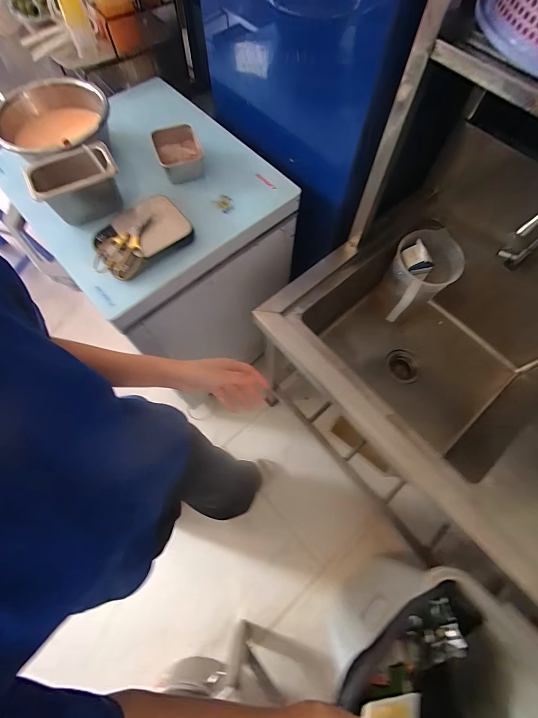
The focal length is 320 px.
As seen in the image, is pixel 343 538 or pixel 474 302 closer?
pixel 474 302

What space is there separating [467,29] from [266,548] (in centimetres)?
141.8

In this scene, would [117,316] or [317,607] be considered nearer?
[117,316]

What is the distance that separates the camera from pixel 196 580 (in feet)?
3.693

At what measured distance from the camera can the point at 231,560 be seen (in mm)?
1154

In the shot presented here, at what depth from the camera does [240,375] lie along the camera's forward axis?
0.490 metres

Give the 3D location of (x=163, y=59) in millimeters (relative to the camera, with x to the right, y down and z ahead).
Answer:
(-340, -968, 1018)

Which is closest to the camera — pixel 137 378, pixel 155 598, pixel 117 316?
pixel 137 378

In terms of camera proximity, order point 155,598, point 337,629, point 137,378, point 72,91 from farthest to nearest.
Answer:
point 155,598 > point 337,629 > point 72,91 > point 137,378

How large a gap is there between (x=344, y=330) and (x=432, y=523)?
707 mm

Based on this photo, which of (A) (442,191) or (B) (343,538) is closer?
(A) (442,191)

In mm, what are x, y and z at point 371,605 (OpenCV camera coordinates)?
(276, 666, 852)

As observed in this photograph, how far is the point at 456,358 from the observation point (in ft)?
3.325

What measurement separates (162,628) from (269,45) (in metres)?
2.149

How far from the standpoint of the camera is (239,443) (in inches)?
51.84

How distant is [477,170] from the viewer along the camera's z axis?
2.648 ft

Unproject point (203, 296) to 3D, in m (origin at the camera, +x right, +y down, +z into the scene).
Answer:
(-0.160, -0.152, 0.766)

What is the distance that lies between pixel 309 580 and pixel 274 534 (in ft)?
0.613

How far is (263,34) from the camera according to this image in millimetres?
1115

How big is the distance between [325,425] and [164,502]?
0.756m

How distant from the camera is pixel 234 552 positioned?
1.165 metres

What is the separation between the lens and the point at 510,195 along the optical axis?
82.2 cm

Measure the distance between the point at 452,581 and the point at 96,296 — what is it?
38.78 inches
